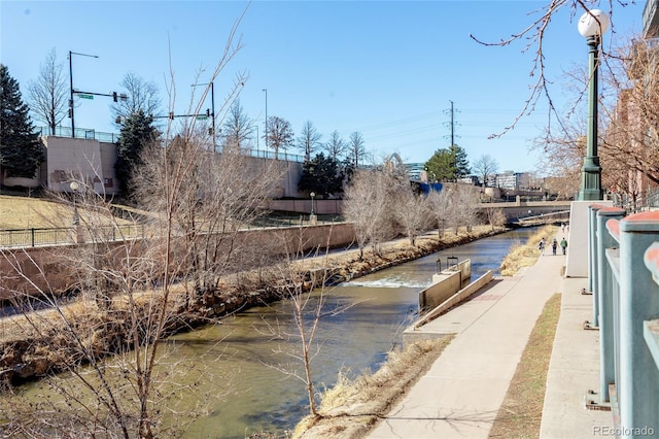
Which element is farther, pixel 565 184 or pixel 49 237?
pixel 565 184

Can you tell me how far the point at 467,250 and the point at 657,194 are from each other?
34.1 m

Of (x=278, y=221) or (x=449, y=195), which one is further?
(x=449, y=195)

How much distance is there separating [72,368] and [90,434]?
2.20ft

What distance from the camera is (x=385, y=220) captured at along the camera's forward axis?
41.4 m

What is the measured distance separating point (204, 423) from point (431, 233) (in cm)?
4883

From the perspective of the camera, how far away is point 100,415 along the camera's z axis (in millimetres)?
10805

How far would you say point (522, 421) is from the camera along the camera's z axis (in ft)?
20.4

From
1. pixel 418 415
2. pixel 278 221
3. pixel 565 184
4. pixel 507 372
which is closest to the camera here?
pixel 418 415

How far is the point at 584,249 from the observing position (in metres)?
13.2

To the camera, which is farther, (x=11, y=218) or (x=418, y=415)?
(x=11, y=218)

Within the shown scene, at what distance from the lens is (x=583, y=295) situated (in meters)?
10.8

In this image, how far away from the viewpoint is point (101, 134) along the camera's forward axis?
47.0 metres

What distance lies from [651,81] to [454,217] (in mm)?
46847

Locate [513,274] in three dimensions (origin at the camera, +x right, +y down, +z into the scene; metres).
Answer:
(8.62, 2.59, 25.16)

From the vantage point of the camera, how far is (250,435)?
1006cm

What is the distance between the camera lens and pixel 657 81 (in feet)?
32.7

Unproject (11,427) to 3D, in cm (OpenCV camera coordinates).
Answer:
(-328, 214, 553)

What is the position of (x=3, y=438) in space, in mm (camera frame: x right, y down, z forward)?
(-3127, 2100, 5145)

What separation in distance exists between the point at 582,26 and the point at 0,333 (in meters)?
16.2

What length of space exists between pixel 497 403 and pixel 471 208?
56.7 metres

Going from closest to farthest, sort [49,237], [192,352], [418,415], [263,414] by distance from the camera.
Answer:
[418,415] < [263,414] < [192,352] < [49,237]

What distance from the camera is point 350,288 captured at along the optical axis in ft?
90.1
